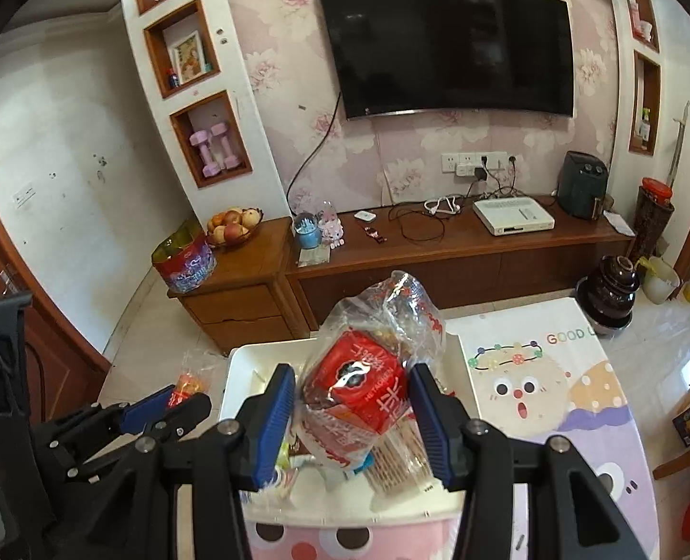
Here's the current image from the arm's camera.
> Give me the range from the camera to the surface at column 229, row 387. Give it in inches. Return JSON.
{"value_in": 13.7}
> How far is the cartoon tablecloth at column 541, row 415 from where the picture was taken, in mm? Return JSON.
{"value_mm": 302}
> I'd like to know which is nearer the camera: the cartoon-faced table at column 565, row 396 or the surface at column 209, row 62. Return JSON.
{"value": "cartoon-faced table at column 565, row 396"}
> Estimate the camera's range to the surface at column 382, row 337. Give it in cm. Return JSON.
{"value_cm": 10.8}
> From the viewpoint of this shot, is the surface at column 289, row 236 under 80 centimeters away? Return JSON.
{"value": false}
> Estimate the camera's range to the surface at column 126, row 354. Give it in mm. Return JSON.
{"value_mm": 1476}
